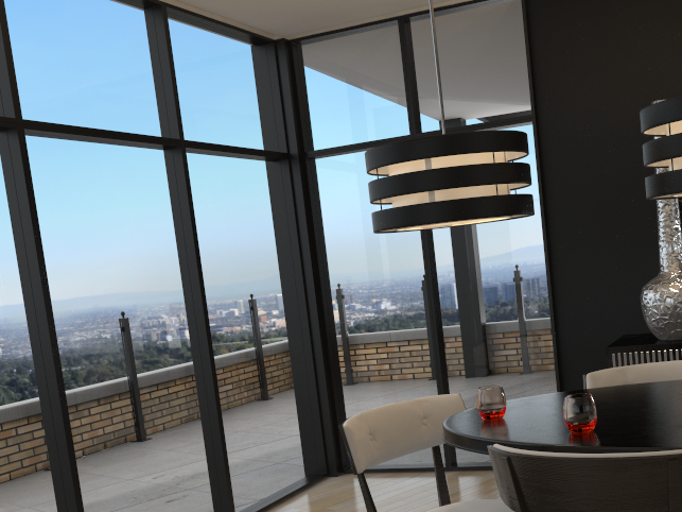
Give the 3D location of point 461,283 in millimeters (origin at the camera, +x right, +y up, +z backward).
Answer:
(728, -161, -5635)

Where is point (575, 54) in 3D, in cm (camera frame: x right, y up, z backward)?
(131, 111, -532)

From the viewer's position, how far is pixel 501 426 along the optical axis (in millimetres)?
2866

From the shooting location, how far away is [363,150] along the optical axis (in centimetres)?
588

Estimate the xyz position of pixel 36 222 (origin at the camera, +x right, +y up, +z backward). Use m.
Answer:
(-1.24, 0.13, -3.99)

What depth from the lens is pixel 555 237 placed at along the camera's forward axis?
5.39m

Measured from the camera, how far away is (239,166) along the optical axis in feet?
18.2

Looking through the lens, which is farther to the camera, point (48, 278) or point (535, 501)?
point (48, 278)

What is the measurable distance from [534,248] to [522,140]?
2.53m

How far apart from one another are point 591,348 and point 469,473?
41.6 inches

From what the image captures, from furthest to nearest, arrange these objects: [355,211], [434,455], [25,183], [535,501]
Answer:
1. [355,211]
2. [25,183]
3. [434,455]
4. [535,501]

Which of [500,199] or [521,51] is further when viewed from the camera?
[521,51]

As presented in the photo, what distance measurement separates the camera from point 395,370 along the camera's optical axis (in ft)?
19.2

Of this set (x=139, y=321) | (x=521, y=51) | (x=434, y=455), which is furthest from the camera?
(x=521, y=51)

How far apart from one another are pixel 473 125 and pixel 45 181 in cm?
248

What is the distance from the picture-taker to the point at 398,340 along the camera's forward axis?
5.82m

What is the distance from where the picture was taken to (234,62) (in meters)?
5.63

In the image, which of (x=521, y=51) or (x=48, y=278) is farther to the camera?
(x=521, y=51)

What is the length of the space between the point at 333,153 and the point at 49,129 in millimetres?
2126

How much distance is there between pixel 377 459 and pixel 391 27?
3.29m

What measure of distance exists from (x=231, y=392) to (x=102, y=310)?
108cm

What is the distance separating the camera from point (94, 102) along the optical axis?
450 cm

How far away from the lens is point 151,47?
4.94 metres
